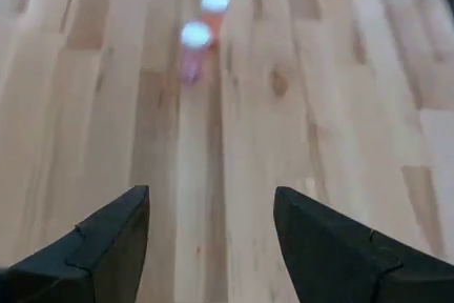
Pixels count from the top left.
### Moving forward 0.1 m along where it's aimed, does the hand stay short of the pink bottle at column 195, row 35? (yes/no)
yes

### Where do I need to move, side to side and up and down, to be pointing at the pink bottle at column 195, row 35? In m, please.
The planar move that aligns the end effector with the pink bottle at column 195, row 35 is 0.00 m to the left and 0.04 m up.

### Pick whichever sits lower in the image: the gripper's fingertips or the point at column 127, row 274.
In the image, the point at column 127, row 274 appears lower than the gripper's fingertips.

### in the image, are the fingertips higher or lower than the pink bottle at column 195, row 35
The fingertips are lower in the image.

